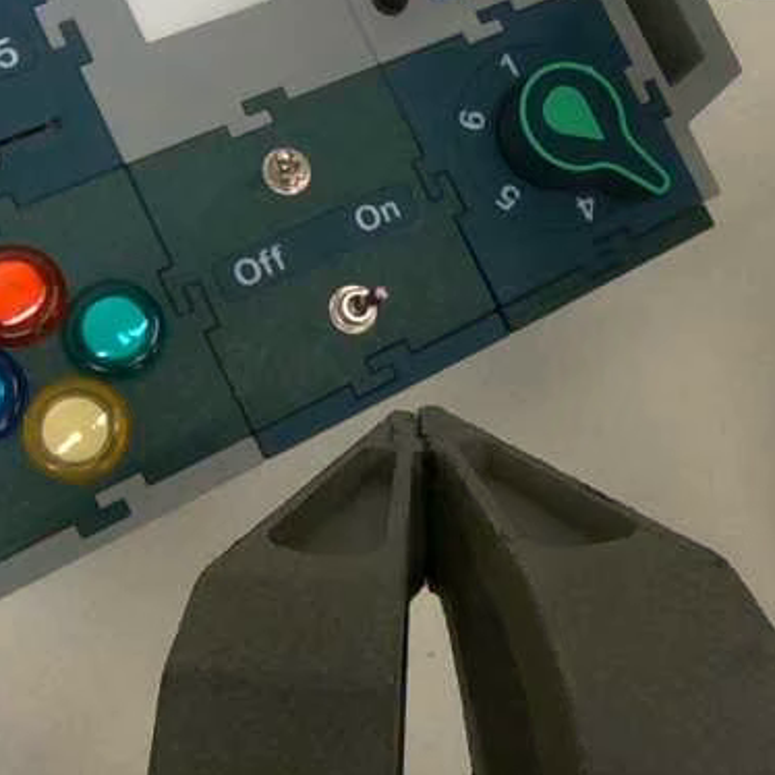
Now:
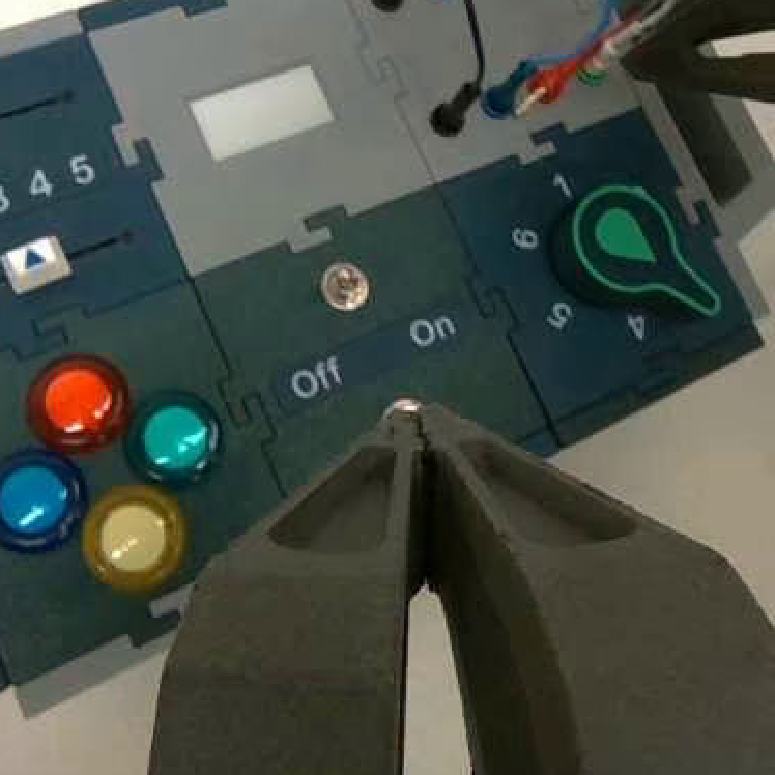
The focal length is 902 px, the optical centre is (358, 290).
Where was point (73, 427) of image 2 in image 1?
[9, 321]
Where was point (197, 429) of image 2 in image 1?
[138, 320]
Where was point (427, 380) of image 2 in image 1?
[373, 264]
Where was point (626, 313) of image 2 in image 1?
[575, 195]
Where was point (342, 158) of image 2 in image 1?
[281, 38]
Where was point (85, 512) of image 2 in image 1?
[25, 406]
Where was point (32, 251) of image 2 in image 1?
out of view
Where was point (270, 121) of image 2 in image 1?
[204, 0]
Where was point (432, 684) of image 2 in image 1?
hidden
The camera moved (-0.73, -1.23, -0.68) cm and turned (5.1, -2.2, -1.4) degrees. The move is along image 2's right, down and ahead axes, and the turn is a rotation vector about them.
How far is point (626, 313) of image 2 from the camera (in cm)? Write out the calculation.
Match in image 1: (575, 195)
Lens distortion: small
With the camera's turn undone = (575, 195) rotated by (-5.1, 2.2, 1.4) degrees = (612, 281)
Disparity in y = 281 − 313 = -32 px
Pixels from centre = 281 − 290 = -9 px
Depth = (focal length × move down − pixels from centre × move ahead) ÷ disparity = (902 × (-1.23) − (-9) × (-0.68)) ÷ (-32) = (-1109.46 − 6.12) ÷ (-32) = -1115.58 ÷ (-32) = 34.9 cm
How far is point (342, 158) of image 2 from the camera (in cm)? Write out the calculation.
Match in image 1: (281, 38)
Lens distortion: small
With the camera's turn undone = (281, 38) rotated by (-5.1, 2.2, 1.4) degrees = (322, 122)
Disparity in y = 122 − 158 = -36 px
Pixels from centre = 122 − 290 = -168 px
Depth = (focal length × move down − pixels from centre × move ahead) ÷ disparity = (902 × (-1.23) − (-168) × (-0.68)) ÷ (-36) = (-1109.46 − 114.24) ÷ (-36) = -1223.7 ÷ (-36) = 34.0 cm
